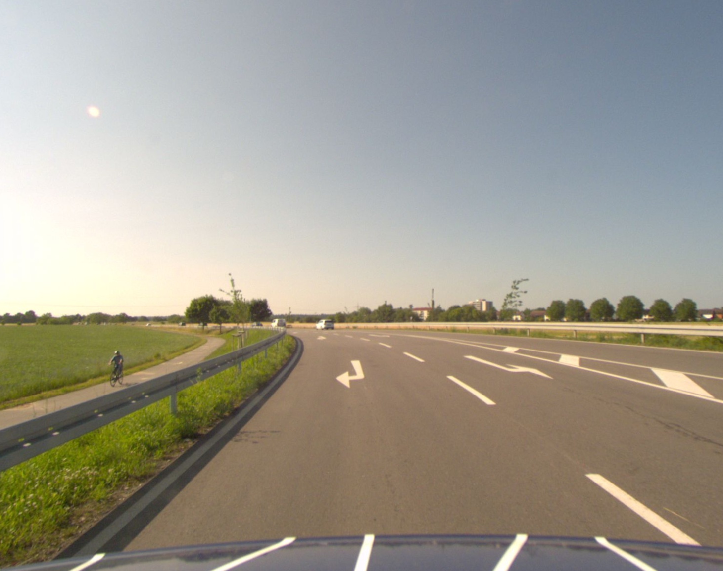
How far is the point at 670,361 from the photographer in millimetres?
12140

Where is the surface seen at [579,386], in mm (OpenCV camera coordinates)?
(4364, 2011, 8805)

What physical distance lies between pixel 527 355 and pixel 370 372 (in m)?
5.80

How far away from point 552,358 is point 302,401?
8.77m

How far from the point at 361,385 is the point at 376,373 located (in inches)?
76.9

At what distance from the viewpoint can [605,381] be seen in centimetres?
916

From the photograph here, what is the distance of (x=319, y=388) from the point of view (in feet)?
31.6

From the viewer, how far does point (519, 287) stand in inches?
1368

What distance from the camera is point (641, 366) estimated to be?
1113cm

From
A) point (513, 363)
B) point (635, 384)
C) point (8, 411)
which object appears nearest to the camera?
point (635, 384)

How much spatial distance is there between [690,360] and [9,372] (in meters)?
31.2

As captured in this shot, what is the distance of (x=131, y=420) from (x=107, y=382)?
2251 centimetres

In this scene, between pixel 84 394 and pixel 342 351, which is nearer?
pixel 342 351

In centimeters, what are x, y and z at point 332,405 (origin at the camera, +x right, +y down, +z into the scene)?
(-51, 213, 789)

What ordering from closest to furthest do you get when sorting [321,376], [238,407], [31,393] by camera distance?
1. [238,407]
2. [321,376]
3. [31,393]

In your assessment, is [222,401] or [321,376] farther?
[321,376]

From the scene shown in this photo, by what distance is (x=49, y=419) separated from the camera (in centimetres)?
1414

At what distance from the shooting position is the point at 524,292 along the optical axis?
1389 inches

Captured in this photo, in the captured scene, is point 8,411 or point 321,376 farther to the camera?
point 8,411

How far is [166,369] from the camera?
102 feet

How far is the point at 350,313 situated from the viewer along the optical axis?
78578 mm

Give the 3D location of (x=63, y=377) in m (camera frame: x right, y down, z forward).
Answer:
(-14.97, 4.65, 22.77)

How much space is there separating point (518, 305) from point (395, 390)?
28.9 meters
